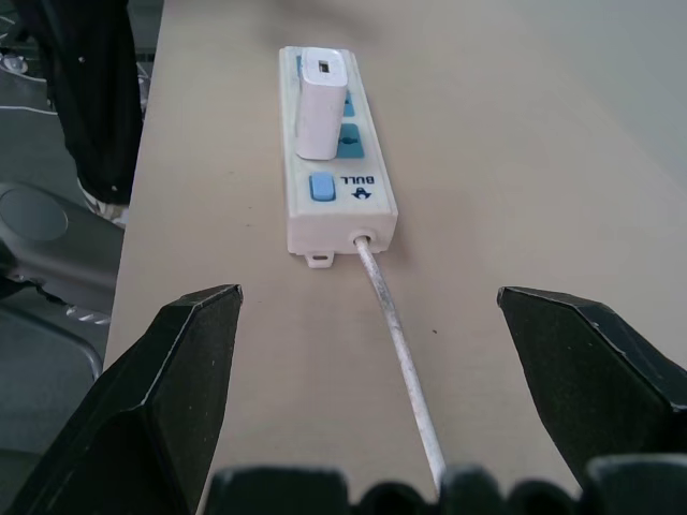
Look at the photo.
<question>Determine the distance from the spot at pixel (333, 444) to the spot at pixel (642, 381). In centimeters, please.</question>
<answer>approx 14.1 centimetres</answer>
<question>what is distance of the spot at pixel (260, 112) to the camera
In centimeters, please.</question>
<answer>The spot at pixel (260, 112) sits about 31.7 centimetres away.</answer>
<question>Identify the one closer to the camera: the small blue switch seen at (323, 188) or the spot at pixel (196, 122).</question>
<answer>Going with the small blue switch seen at (323, 188).</answer>
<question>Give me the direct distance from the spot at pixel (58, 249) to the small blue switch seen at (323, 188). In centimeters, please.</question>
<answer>It comes to 32.6 centimetres.</answer>
